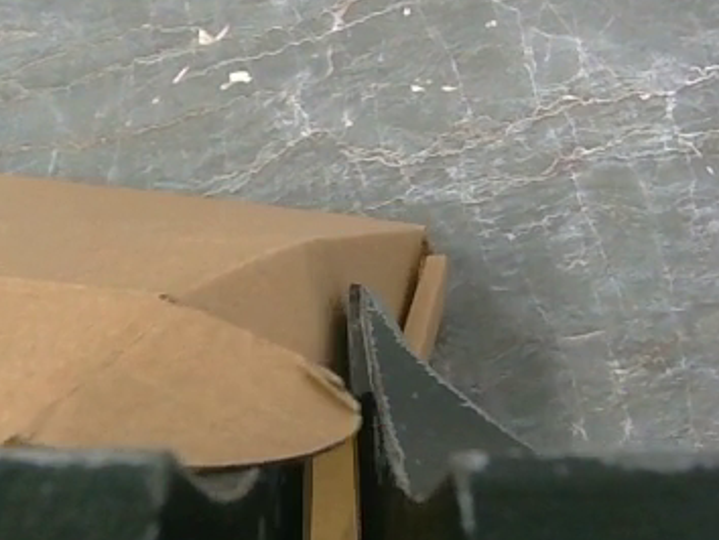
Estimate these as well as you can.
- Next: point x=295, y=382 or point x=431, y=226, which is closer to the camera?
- point x=295, y=382
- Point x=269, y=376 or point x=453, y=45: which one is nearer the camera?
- point x=269, y=376
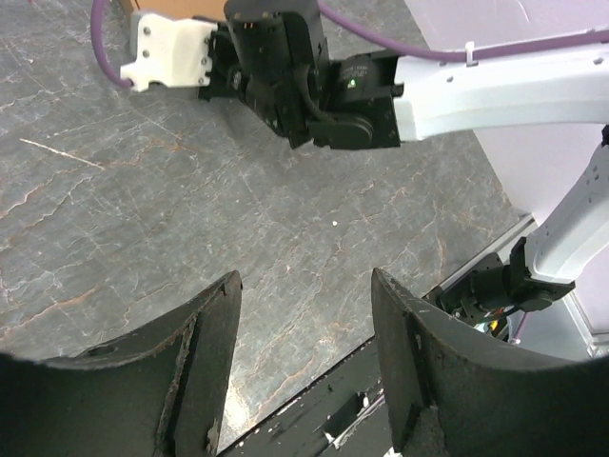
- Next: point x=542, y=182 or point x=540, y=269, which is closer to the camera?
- point x=540, y=269
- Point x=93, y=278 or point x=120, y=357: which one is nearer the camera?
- point x=120, y=357
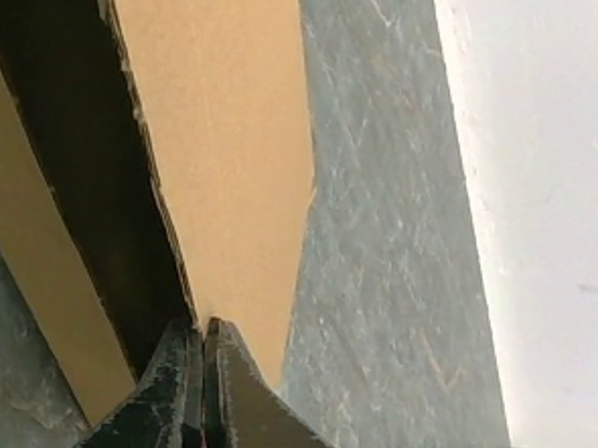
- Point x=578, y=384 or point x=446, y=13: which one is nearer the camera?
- point x=446, y=13
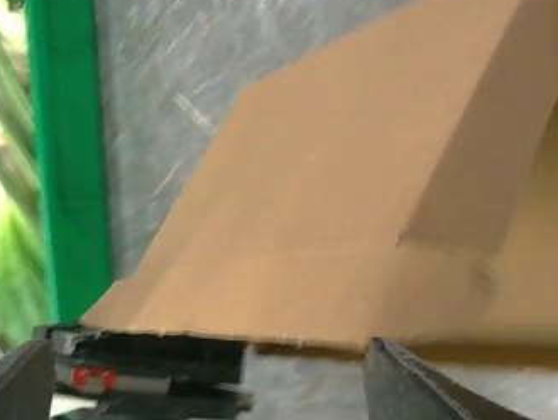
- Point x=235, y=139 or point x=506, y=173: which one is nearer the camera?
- point x=506, y=173
